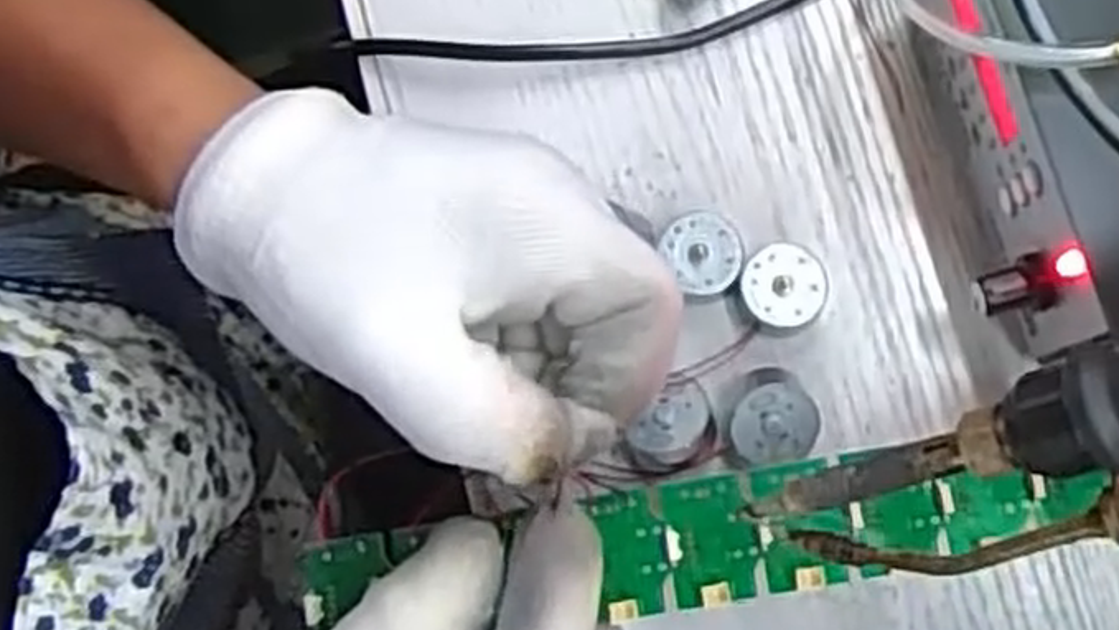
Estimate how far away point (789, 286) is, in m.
0.33
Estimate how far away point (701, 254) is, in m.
0.33
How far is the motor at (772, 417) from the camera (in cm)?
32.7
